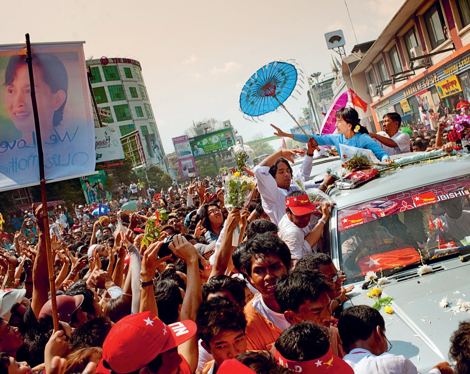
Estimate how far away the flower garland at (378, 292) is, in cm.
315.4
